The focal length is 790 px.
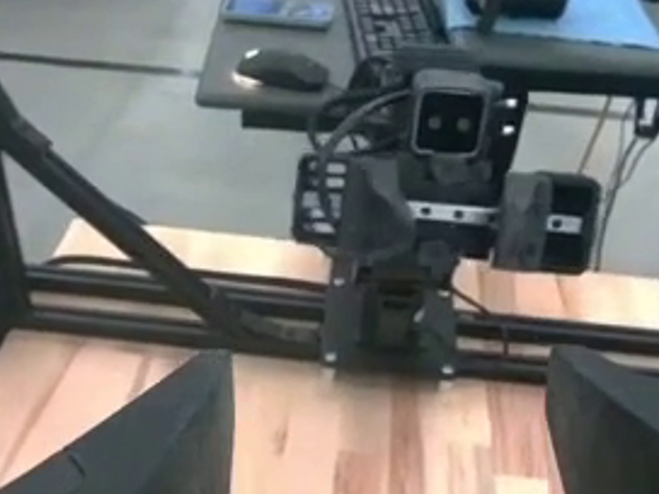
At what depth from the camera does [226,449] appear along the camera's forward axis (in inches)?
3.86

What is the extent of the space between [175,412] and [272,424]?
24.14 inches

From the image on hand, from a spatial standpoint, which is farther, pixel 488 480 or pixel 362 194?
pixel 488 480

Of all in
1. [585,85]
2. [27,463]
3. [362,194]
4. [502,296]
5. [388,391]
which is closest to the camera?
[362,194]

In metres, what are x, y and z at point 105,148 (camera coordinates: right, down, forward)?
(-0.781, -0.342, 2.733)

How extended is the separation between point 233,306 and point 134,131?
88.33 inches

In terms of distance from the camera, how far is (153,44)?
3437 mm

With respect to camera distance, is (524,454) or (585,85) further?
(585,85)

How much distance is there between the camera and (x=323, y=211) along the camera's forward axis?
48.7 cm

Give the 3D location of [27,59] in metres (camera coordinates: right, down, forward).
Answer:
(-1.257, -0.782, 3.252)

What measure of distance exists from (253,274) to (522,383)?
29.0 centimetres

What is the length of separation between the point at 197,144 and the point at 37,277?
6.793 feet

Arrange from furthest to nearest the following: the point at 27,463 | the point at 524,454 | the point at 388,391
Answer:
the point at 388,391 → the point at 524,454 → the point at 27,463

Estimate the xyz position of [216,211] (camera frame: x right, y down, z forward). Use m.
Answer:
(-0.355, -0.110, 2.479)

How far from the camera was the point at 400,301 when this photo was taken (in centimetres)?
70.0

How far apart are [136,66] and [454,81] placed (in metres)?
3.00

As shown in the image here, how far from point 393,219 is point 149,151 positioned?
2404 millimetres

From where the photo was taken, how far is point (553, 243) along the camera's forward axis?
1.603 feet

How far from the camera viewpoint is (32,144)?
628mm

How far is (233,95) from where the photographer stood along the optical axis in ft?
3.36

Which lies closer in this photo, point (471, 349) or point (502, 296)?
point (471, 349)

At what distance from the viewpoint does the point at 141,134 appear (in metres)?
2.83

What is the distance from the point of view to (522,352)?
762 millimetres
